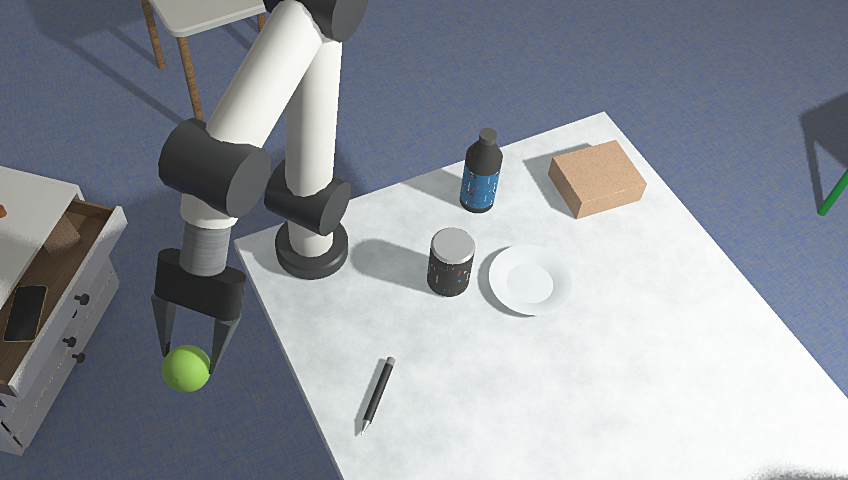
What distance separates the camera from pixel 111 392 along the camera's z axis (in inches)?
86.26

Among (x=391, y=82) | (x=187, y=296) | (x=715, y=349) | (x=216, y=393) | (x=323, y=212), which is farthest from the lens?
(x=391, y=82)

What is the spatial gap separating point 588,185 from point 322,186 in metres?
0.523

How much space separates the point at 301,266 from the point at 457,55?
179.3cm

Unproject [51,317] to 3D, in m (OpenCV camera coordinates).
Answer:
(-0.818, 0.170, 1.838)

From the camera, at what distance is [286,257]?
1435mm

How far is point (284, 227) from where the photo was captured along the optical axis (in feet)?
4.828

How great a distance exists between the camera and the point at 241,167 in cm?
103.3

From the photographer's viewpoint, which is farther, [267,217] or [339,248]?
[267,217]

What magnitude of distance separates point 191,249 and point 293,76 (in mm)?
264

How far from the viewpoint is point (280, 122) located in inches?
109.86

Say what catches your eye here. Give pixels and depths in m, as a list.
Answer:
- bottle (481, 173): 1.468 m
- marker (378, 393): 1.319 m

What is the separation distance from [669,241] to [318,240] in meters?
0.647

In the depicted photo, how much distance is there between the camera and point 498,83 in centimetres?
296.4

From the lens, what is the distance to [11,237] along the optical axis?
1.937m

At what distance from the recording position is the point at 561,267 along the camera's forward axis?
1.482m

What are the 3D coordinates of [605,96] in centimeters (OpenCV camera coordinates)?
(64.1, -50.7, 295.8)

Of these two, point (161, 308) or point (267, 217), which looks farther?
point (267, 217)
